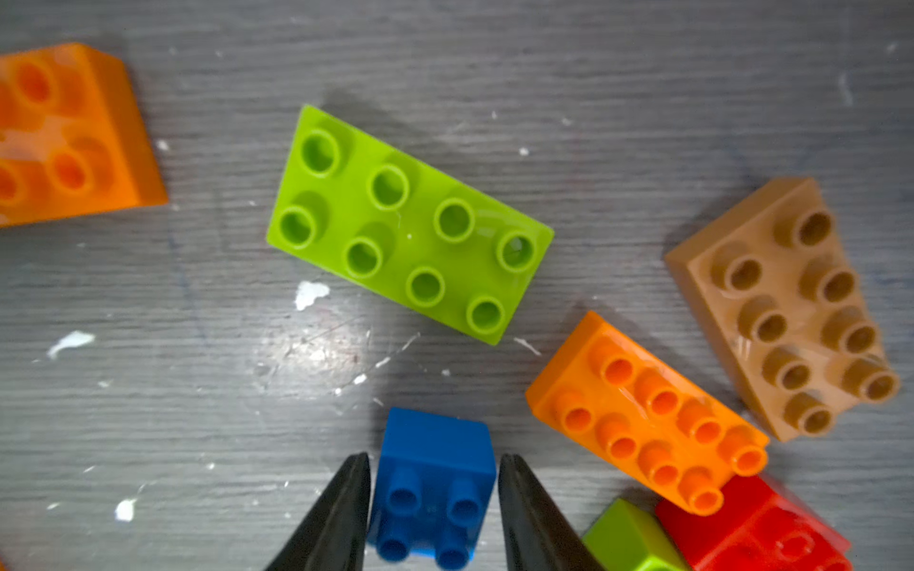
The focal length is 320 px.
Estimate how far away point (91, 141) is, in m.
0.071
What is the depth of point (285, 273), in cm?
8.8
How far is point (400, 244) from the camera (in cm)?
7.6
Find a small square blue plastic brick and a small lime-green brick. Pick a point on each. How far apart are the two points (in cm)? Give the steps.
Small square blue plastic brick: pixel (436, 468), depth ≈ 8.5 cm
Small lime-green brick: pixel (372, 215), depth ≈ 7.4 cm
Gap in the image plane ≈ 6.2 cm
Depth gap = 8.5 - 7.4 = 1.1 cm
Straight-line distance = √(gap in the image plane² + depth gap²) = √(6.2² + 1.1²) = 6.3 cm
